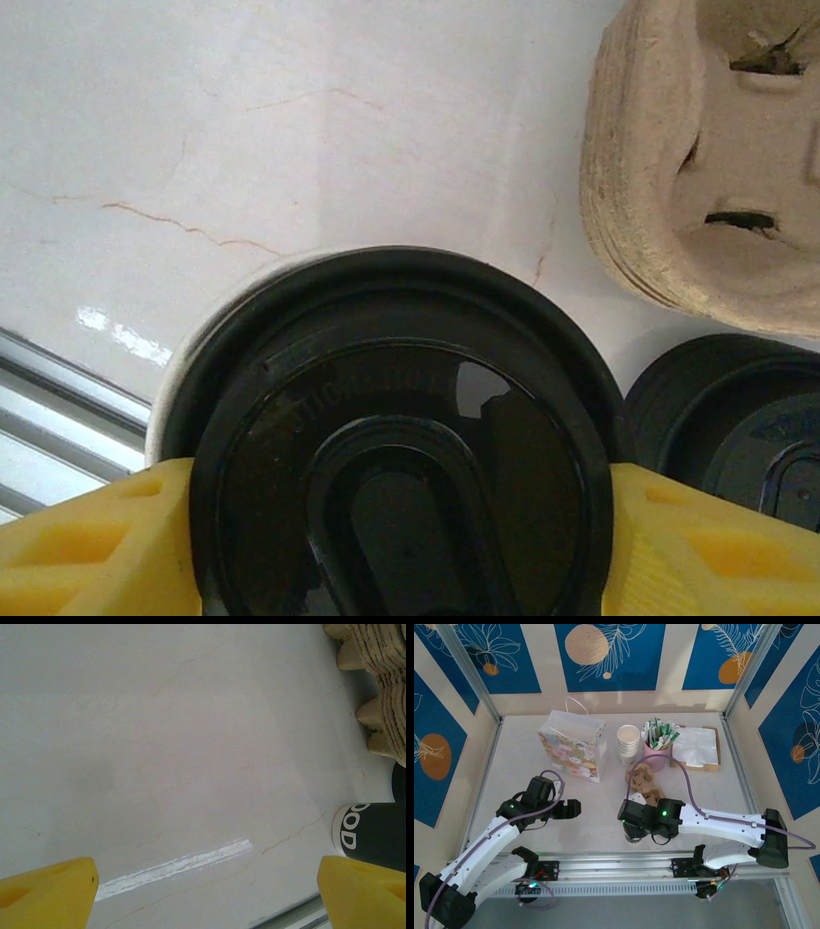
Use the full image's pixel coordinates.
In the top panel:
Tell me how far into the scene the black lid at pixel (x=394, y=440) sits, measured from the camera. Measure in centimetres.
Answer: 8.2
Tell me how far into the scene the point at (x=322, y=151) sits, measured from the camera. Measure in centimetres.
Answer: 20.9
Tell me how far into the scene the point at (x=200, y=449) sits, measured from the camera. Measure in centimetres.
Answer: 8.4
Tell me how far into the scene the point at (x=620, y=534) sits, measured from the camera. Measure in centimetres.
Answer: 8.4
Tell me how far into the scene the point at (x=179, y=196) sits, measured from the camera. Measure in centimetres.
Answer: 21.1
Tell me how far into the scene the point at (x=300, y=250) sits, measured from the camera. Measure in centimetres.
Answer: 21.3
